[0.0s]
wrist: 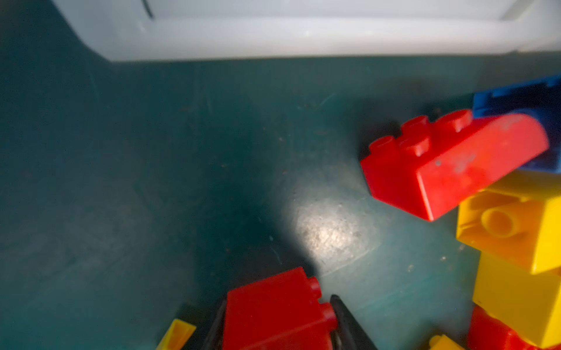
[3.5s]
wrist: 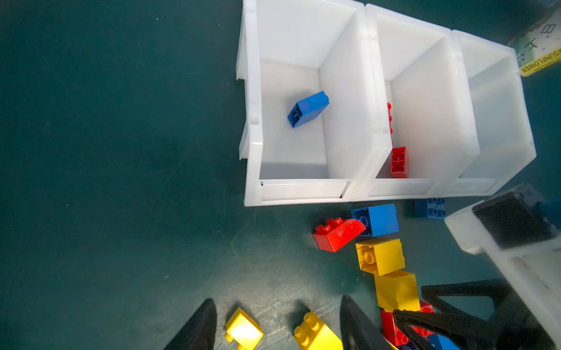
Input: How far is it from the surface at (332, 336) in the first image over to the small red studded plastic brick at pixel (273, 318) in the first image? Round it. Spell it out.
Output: Three centimetres.
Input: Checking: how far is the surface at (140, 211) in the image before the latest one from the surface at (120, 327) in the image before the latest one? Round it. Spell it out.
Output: Six centimetres.
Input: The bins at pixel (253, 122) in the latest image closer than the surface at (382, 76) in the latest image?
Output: Yes.
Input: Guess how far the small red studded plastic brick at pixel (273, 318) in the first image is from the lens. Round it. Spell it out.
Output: Seven centimetres.
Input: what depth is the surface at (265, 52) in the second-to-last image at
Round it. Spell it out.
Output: Seven centimetres.
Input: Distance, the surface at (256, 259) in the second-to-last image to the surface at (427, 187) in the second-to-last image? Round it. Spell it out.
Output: Seven centimetres.
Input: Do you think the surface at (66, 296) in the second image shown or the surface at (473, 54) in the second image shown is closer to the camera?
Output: The surface at (66, 296) in the second image shown.
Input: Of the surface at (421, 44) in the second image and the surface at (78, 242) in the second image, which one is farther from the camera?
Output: The surface at (421, 44) in the second image.
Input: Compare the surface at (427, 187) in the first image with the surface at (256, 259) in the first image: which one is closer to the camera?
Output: The surface at (427, 187) in the first image.
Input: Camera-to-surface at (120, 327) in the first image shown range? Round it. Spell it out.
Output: Nine centimetres.
